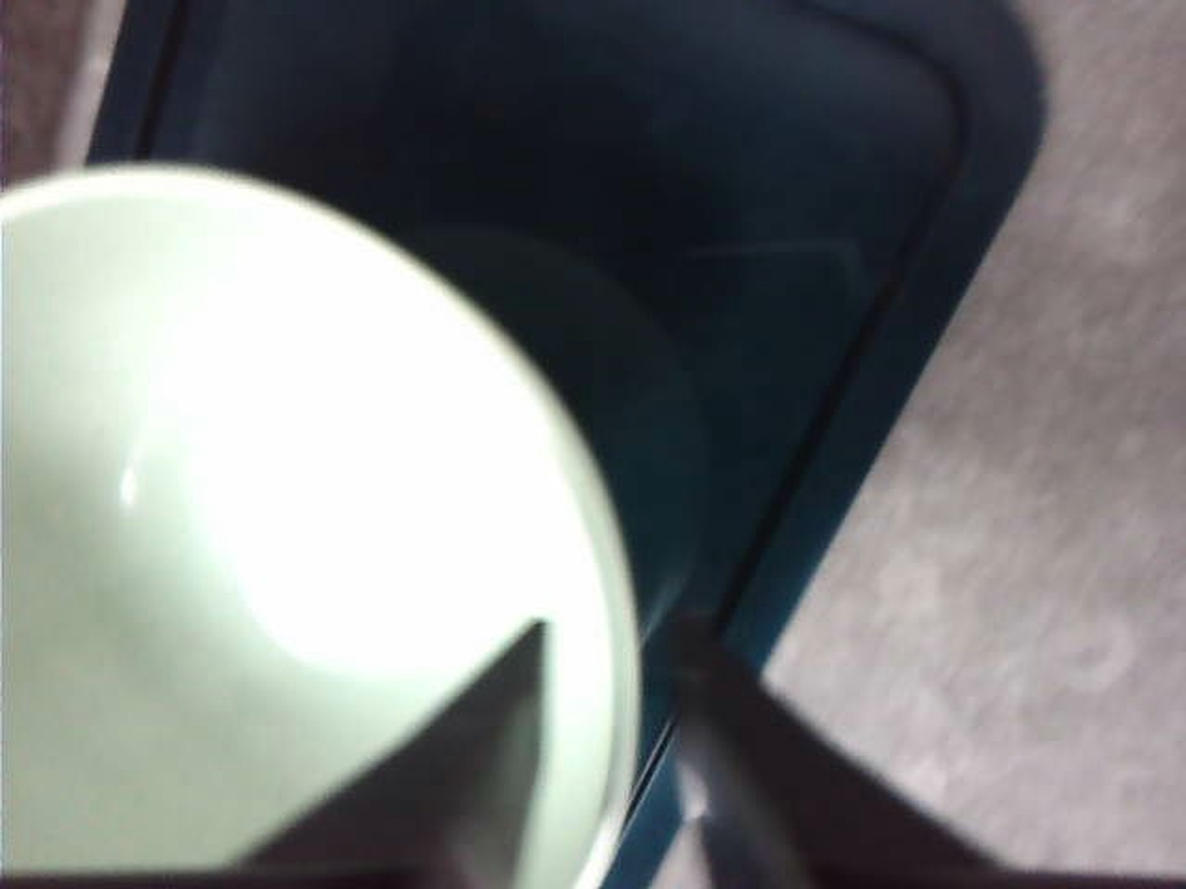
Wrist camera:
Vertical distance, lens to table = 15.4 centimeters
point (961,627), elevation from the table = 0.0 centimeters
